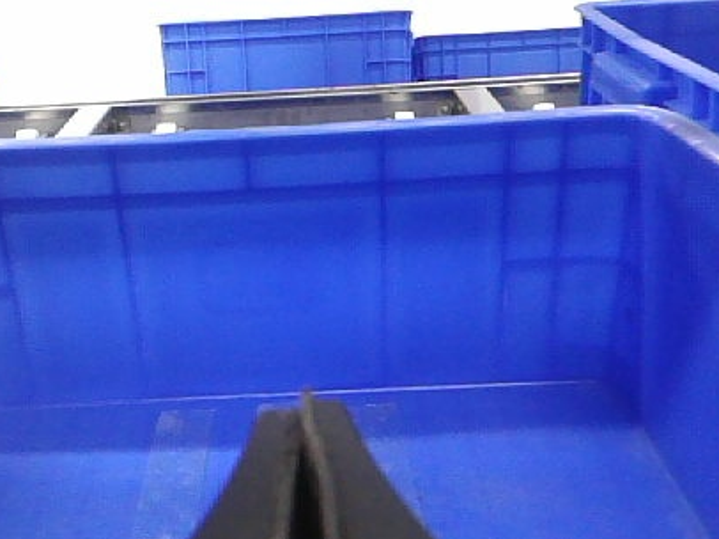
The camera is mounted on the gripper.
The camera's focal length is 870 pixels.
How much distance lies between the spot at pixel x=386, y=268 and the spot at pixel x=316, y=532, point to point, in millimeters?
About 389 mm.

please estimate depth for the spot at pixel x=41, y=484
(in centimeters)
About 44.5 cm.

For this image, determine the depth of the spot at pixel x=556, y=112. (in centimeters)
About 46.1 cm.

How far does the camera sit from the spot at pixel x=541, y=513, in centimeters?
About 42.8 cm.

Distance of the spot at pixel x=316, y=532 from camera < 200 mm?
Yep.

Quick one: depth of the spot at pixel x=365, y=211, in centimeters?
About 46.4 cm.

